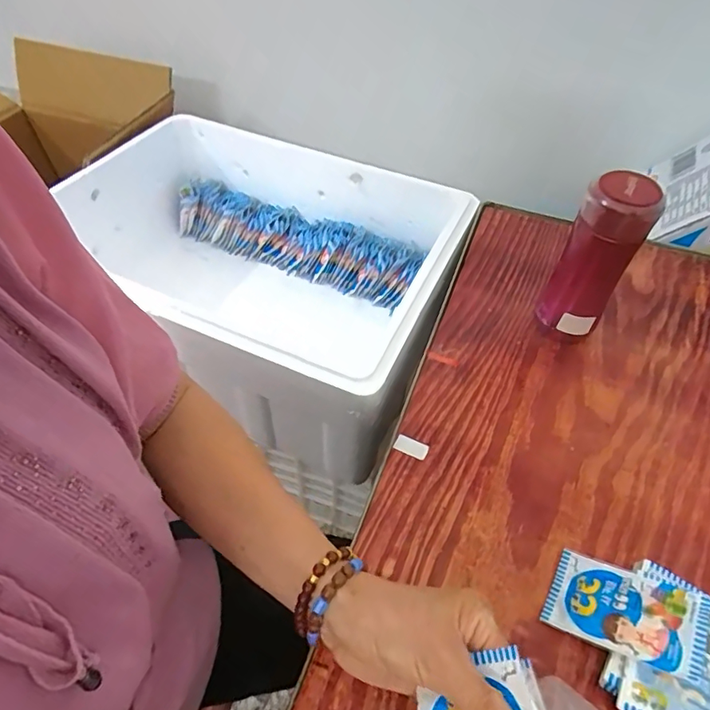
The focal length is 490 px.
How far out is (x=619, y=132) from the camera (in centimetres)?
82.1

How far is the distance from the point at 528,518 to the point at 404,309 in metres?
0.470

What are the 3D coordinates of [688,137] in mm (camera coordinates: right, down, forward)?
(506, -330, 750)

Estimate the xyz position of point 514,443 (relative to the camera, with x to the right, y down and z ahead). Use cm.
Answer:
(16.1, 8.9, 49.6)

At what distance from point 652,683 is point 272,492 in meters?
0.297

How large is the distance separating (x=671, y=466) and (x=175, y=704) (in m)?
0.482

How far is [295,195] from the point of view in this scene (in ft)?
2.880

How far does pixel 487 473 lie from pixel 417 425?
0.082 metres

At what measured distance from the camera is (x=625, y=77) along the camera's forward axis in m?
0.649

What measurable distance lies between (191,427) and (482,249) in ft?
1.575

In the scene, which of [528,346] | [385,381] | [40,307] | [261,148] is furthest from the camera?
[261,148]

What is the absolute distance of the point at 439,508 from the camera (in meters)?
0.450

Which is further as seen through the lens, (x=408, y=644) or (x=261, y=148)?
(x=261, y=148)

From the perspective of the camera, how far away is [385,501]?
0.451 meters

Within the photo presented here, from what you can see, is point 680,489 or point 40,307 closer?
point 40,307

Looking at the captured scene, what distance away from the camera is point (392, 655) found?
27.0cm

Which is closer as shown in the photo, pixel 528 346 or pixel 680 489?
pixel 680 489

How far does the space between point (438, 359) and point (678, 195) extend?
0.496 m

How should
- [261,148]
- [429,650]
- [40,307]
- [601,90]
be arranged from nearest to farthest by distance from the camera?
[40,307], [429,650], [601,90], [261,148]

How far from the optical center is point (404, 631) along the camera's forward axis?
0.903 ft

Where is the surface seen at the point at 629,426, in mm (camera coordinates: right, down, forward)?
(284, 74, 510)

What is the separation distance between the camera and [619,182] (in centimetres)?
44.9

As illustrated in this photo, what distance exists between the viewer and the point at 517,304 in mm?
620
